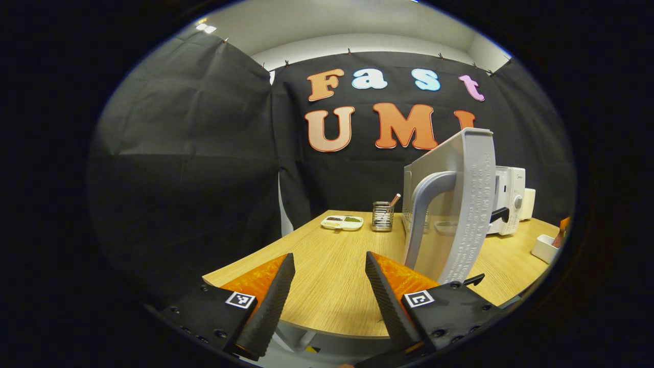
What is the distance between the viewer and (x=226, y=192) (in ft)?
2.197

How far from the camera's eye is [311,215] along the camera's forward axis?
3.784ft

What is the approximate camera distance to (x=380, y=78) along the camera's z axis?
0.812m

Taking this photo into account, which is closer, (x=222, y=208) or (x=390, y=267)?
(x=390, y=267)

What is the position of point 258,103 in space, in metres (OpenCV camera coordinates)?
(-0.451, -0.623, 0.890)

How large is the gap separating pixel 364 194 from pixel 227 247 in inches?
32.85

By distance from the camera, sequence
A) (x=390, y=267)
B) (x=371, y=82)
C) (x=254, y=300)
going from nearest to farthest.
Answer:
(x=254, y=300), (x=390, y=267), (x=371, y=82)

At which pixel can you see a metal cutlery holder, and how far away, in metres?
(382, 216), 0.564 metres

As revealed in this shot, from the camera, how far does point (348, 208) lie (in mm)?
1014

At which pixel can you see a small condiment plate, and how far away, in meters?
[341,222], 0.640 meters

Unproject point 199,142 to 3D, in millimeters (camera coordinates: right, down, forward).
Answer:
(-548, -215, 524)

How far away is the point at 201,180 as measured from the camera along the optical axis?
0.540 metres

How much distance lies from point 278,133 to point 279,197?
0.494 m

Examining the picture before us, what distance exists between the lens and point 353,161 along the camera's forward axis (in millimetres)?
940

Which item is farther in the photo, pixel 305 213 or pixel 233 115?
pixel 305 213

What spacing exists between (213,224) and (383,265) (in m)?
0.754

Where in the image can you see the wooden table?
(327,285)

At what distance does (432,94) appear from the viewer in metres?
0.708

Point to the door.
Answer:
(460, 214)

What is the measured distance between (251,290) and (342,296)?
20.3 cm

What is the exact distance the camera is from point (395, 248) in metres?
0.400
